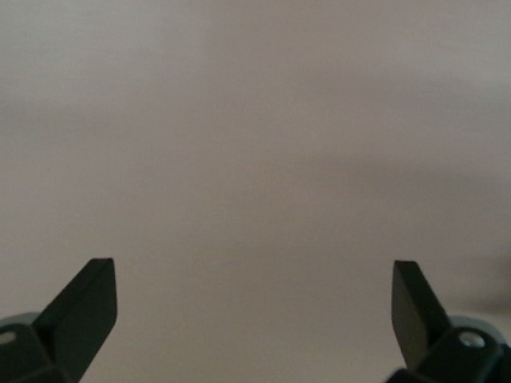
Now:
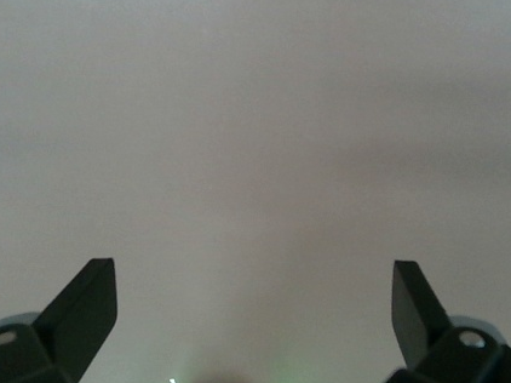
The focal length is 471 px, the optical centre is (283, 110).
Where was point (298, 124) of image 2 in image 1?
[150, 301]
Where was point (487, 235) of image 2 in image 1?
out of view
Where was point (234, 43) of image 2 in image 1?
[80, 202]
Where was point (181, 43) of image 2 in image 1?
[14, 196]
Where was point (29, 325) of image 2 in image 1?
on the gripper
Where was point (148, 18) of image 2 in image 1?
out of view
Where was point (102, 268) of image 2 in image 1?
on the gripper
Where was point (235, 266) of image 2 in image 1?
out of view
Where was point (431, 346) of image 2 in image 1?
on the gripper
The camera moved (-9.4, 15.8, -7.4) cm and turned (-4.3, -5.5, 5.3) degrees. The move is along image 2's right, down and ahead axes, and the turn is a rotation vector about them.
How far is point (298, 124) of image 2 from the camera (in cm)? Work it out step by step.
In image 1: (150, 301)
Lens distortion: small
Corrected for the turn = (150, 301) rotated by (4.3, 5.5, -5.3) degrees = (216, 266)
Disparity in y = 266 - 124 = 142 px
Pixels from centre = 266 - 110 = 156 px
Depth = (focal length × move down - pixels from centre × move ahead) / disparity = (471 × 15.8 - 156 × (-7.4)) / 142 = (7441.8 - (-1154.4)) / 142 = 8596.2 / 142 = 60.5 cm
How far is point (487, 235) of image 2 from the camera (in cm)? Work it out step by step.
In image 1: out of view, so can't triangulate
Depth by eye ≈ 61.8 cm
